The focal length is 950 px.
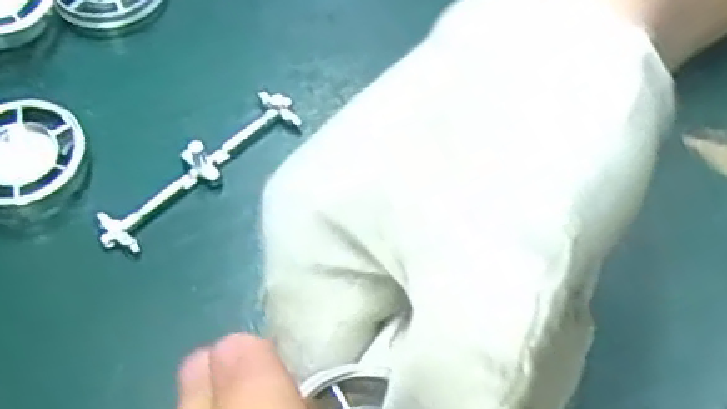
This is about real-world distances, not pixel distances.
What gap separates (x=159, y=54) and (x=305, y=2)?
0.186 ft

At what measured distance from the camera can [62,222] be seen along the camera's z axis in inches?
11.03

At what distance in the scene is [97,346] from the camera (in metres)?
0.257

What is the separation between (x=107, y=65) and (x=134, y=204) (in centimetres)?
5.8

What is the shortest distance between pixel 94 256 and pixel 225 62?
0.271 feet

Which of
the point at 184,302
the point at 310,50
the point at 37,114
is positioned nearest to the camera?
the point at 184,302

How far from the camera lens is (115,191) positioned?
0.288 meters

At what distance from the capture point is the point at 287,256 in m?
0.190

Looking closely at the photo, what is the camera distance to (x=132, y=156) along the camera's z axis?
0.294 metres

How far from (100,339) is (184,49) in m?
0.108

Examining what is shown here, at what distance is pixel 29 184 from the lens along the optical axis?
27.8 cm

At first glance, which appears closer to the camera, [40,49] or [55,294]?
[55,294]

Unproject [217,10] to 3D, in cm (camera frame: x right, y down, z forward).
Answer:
(-5.1, -6.8, 33.3)

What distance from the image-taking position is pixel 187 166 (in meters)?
0.285

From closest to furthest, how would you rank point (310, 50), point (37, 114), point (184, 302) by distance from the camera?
point (184, 302) < point (37, 114) < point (310, 50)

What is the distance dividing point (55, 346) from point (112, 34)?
0.115 m

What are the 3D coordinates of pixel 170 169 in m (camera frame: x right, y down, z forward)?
(-0.059, -0.011, 0.288)

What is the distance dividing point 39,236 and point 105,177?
0.087 ft

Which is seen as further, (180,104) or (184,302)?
(180,104)

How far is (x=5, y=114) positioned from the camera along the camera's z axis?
28.9 centimetres

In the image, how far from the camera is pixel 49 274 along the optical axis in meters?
0.273

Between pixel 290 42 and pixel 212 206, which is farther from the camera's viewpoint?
pixel 290 42

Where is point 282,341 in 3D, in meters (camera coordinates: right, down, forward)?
(-0.016, 0.027, 0.190)
